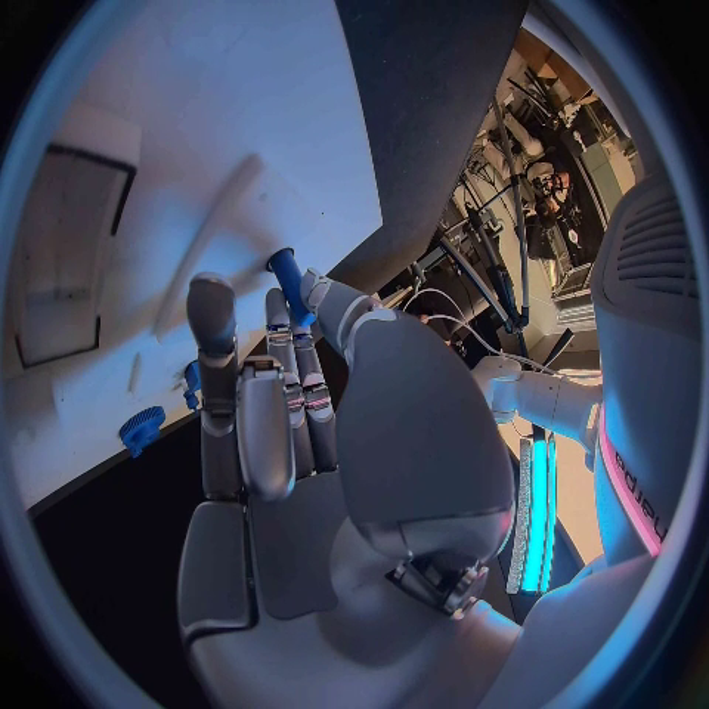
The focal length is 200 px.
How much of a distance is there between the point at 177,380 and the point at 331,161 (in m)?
0.196

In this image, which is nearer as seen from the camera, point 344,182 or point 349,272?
point 344,182

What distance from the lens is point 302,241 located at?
0.136m

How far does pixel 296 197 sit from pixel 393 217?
15.6 centimetres

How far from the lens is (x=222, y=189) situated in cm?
6.3

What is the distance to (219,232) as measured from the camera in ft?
0.252

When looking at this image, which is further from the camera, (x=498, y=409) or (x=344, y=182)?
(x=498, y=409)

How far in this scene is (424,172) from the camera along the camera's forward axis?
6.31 inches

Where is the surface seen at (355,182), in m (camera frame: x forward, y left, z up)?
(0.120, -0.004, 0.096)

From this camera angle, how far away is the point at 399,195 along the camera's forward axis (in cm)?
17.6

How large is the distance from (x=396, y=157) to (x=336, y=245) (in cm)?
8.5

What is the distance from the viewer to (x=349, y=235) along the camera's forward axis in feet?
0.597

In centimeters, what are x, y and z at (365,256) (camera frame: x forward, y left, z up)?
(26.6, -2.3, 10.9)

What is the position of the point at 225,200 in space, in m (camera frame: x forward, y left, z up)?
(0.067, 0.054, 0.054)

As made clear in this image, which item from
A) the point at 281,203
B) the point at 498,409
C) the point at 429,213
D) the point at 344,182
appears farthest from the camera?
the point at 498,409

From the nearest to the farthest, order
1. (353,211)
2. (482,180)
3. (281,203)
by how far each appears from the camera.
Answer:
(281,203)
(353,211)
(482,180)

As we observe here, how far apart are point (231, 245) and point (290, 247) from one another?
4.8 cm

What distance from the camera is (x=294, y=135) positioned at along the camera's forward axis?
0.215 feet

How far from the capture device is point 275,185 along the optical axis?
81mm

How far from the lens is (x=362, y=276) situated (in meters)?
0.347

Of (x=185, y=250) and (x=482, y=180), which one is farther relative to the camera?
(x=482, y=180)

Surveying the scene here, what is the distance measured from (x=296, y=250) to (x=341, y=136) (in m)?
0.074

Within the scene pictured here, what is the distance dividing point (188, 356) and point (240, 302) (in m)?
0.064
